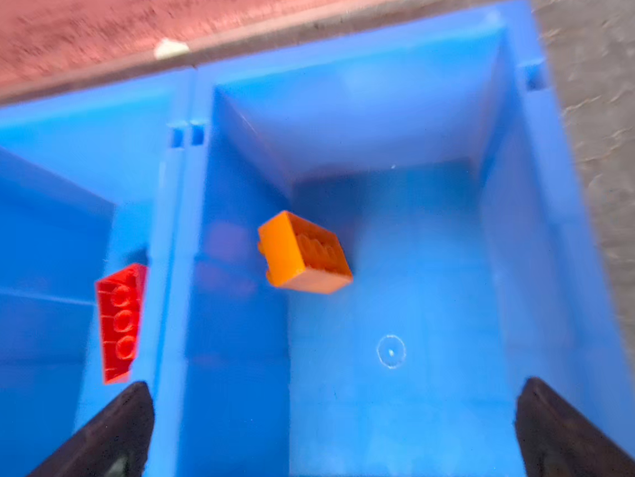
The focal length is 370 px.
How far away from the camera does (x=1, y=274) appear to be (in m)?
0.225

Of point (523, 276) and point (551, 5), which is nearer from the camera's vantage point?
point (523, 276)

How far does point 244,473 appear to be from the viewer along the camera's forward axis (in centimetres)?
17.9

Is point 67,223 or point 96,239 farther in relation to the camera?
point 96,239

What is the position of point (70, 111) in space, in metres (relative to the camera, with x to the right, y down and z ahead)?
(-0.129, -0.063, 0.194)

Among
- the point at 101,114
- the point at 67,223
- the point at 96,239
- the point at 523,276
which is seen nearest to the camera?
the point at 523,276

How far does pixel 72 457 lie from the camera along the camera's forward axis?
0.076 metres

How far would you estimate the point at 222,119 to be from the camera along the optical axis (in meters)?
0.176

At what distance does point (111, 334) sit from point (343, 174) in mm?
179

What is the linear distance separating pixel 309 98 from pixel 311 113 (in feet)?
0.038

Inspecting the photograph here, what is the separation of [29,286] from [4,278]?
15 mm

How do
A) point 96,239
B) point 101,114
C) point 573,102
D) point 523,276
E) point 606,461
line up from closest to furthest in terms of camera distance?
point 606,461 < point 523,276 < point 101,114 < point 573,102 < point 96,239

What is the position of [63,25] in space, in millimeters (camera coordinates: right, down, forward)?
(-245, -193, 348)

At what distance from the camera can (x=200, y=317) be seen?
15.4 cm

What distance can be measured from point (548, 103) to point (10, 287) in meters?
0.292

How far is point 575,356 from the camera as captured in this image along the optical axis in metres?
0.119

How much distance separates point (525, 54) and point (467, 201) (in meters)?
0.107

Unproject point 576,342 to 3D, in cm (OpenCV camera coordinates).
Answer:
(8.0, 2.9, 11.6)

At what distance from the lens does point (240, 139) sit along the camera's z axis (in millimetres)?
193

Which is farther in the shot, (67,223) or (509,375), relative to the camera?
(67,223)

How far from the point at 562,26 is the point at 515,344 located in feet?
0.698

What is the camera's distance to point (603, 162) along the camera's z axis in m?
0.222

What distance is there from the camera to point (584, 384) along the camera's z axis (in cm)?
11.4
